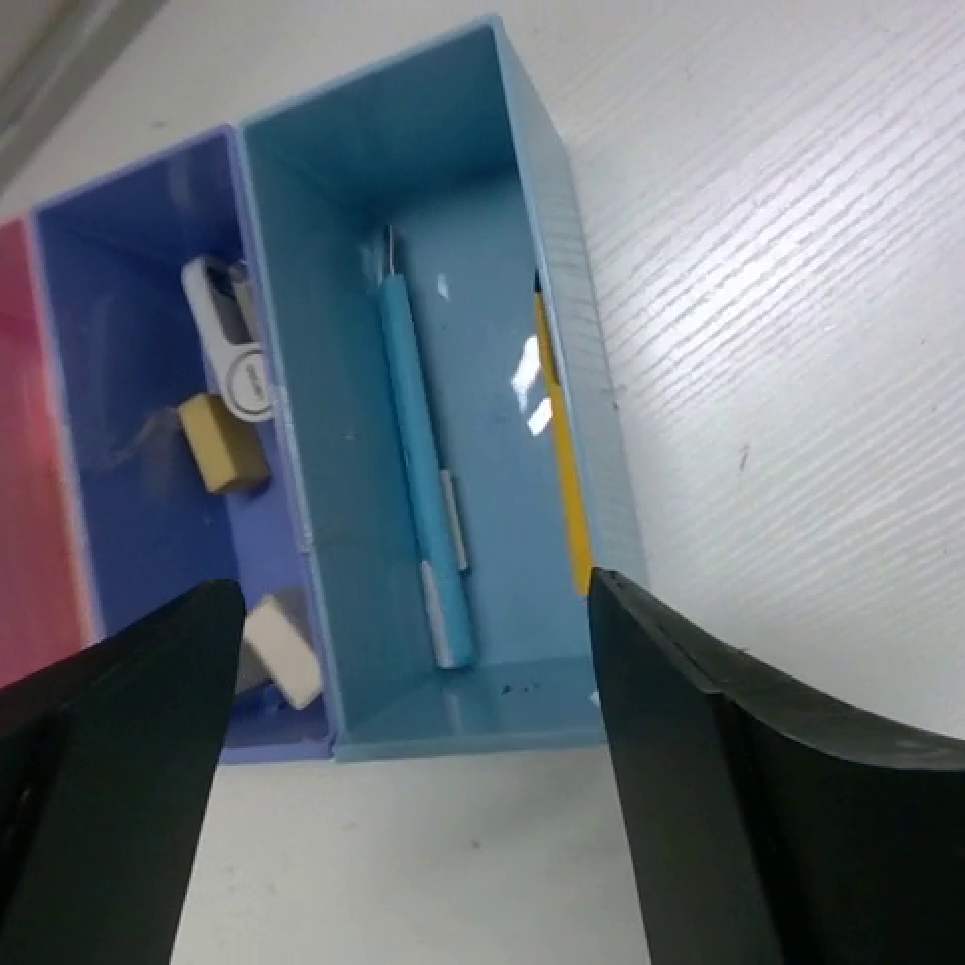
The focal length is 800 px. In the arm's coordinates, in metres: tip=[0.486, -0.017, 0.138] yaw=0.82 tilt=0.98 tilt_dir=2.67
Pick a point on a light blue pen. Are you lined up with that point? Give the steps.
Light blue pen: at (427, 481)
Spot straight below the gripper: (557, 565)
Error right in the image ≈ -0.040 m
Error up in the image ≈ 0.027 m
Image right, in the arm's axes = (cos(yaw), sin(yaw)) = (cos(0.82), sin(0.82)) = (0.682, 0.731)
Image up, in the arm's axes = (-sin(yaw), cos(yaw)) = (-0.731, 0.682)
Move = error right × image right + error up × image up = -0.040 × (0.682, 0.731) + 0.027 × (-0.731, 0.682) = (-0.047, -0.011) m
Goal = tip + move = (0.486, -0.017) + (-0.047, -0.011) = (0.439, -0.028) m
Length of the move = √((-0.047)² + (-0.011)²) = 0.048 m
Lined up (within 0.02 m)? 0.048 ≥ 0.02, so no
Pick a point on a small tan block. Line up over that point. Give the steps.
Small tan block: at (222, 441)
Spot straight below the gripper: (557, 565)
Error right in the image ≈ -0.107 m
Error up in the image ≈ 0.043 m
Image right, in the arm's axes = (cos(yaw), sin(yaw)) = (cos(0.82), sin(0.82)) = (0.682, 0.731)
Image up, in the arm's axes = (-sin(yaw), cos(yaw)) = (-0.731, 0.682)
Move = error right × image right + error up × image up = -0.107 × (0.682, 0.731) + 0.043 × (-0.731, 0.682) = (-0.104, -0.049) m
Goal = tip + move = (0.486, -0.017) + (-0.104, -0.049) = (0.382, -0.066) m
Length of the move = √((-0.104)² + (-0.049)²) = 0.115 m
Lined up already (within 0.02 m)? 0.115 ≥ 0.02, so no
